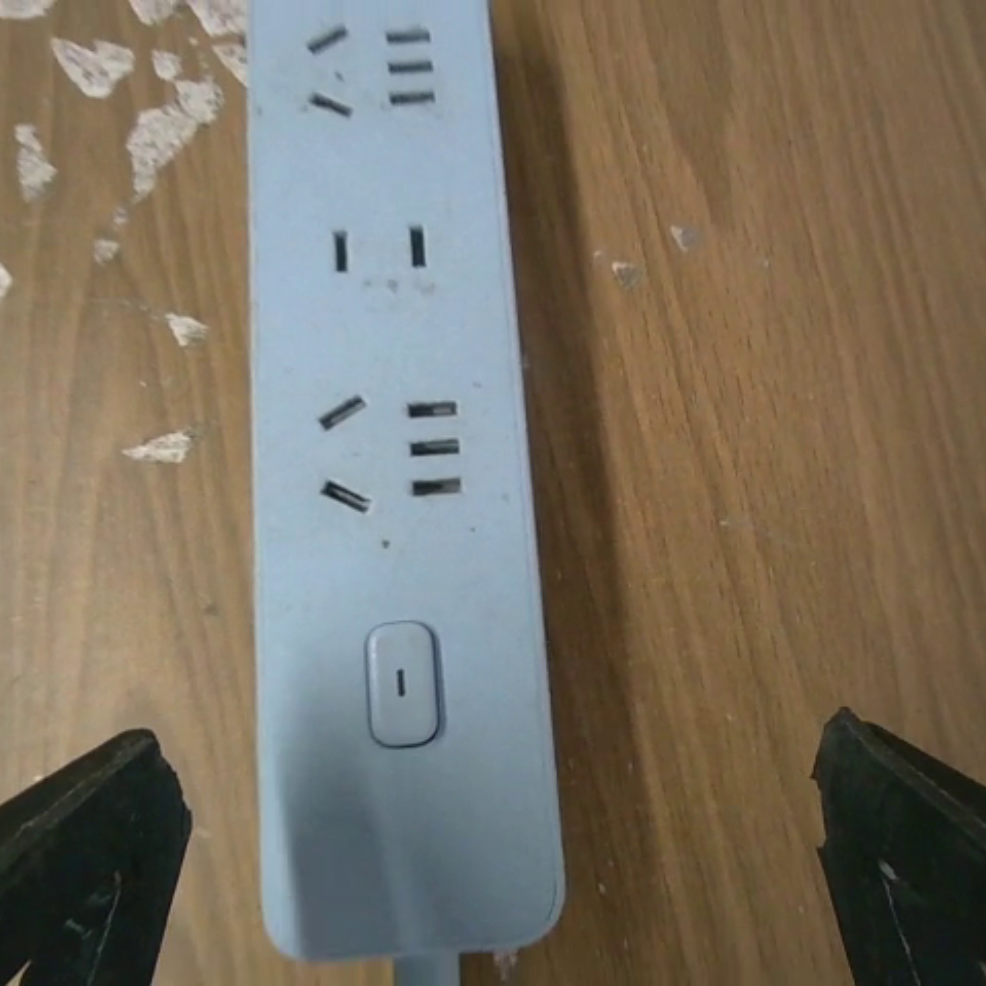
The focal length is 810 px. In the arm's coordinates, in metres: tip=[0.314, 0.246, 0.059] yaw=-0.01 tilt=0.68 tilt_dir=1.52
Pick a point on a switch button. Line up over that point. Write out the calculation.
Switch button: at (399, 648)
Spot straight below the gripper: (495, 755)
Error right in the image ~ -0.014 m
Error up in the image ~ 0.016 m
Image right, in the arm's axes = (cos(yaw), sin(yaw)) = (cos(-0.01), sin(-0.01)) = (1.000, -0.010)
Image up, in the arm's axes = (-sin(yaw), cos(yaw)) = (0.010, 1.000)
Move = error right * image right + error up * image up = -0.014 * (1.000, -0.010) + 0.016 * (0.010, 1.000) = (-0.014, 0.016) m
Target = tip + move = (0.314, 0.246) + (-0.014, 0.016) = (0.300, 0.262) m
Distance to move = sqrt((-0.014)**2 + 0.016**2) = 0.021 m
Lined up before the move (within 0.02 m)? 0.021 >= 0.02, so no
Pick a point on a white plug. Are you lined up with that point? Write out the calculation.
White plug: at (407, 771)
Spot straight below the gripper: (495, 755)
Error right in the image ~ -0.013 m
Error up in the image ~ -0.002 m
Image right, in the arm's axes = (cos(yaw), sin(yaw)) = (cos(-0.01), sin(-0.01)) = (1.000, -0.010)
Image up, in the arm's axes = (-sin(yaw), cos(yaw)) = (0.010, 1.000)
Move = error right * image right + error up * image up = -0.013 * (1.000, -0.010) + (-0.002) * (0.010, 1.000) = (-0.013, -0.002) m
Target = tip + move = (0.314, 0.246) + (-0.013, -0.002) = (0.301, 0.244) m
Distance to move = sqrt((-0.013)**2 + (-0.002)**2) = 0.013 m
Lined up (within 0.02 m)? 0.013 < 0.02, so yes
